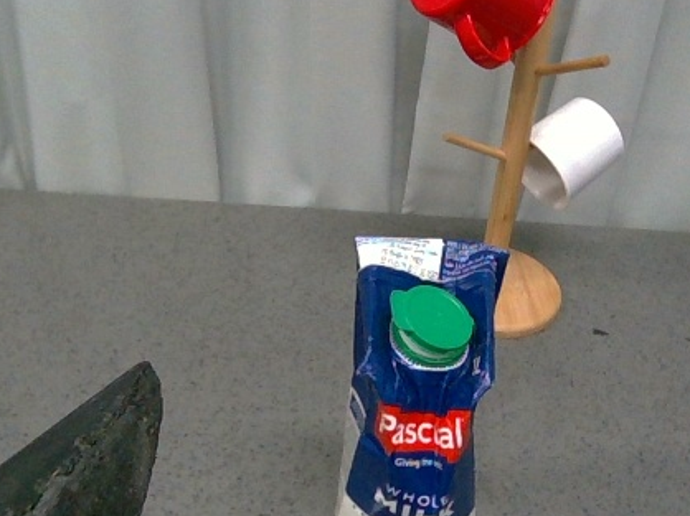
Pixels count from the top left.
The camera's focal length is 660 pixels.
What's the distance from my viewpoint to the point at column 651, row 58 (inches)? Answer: 23.8 inches from the camera.
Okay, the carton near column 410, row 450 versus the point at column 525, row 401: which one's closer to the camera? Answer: I'd say the carton near column 410, row 450.
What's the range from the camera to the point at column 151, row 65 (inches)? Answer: I'd estimate 25.6 inches.
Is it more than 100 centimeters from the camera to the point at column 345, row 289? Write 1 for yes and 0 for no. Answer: 0
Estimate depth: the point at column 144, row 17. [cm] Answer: The depth is 62.6 centimeters.
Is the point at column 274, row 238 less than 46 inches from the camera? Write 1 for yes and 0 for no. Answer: 1
